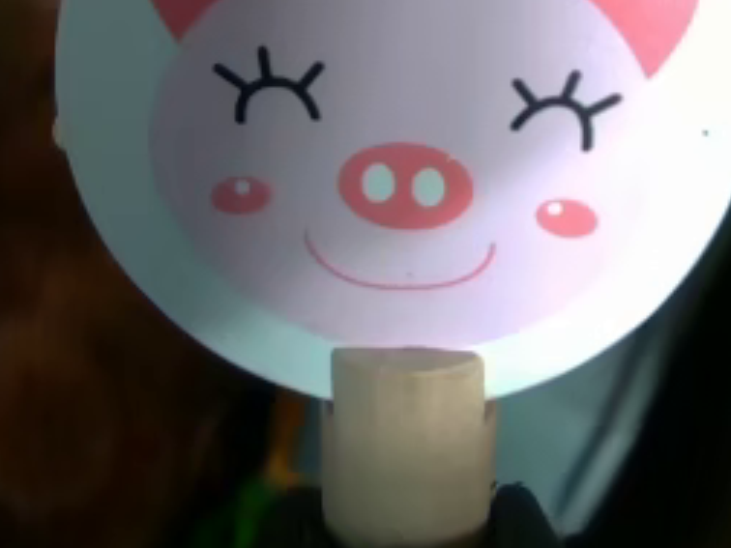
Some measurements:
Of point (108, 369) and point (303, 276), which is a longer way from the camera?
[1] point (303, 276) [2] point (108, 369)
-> 2
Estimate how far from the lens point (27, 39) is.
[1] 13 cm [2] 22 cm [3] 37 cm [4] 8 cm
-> 2
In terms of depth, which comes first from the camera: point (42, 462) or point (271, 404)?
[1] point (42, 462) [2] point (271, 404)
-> 1
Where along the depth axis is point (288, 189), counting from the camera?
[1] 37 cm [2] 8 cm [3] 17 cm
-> 2
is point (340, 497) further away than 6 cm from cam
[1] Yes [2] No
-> 1
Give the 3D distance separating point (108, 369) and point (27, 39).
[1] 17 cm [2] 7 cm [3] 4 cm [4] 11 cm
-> 4
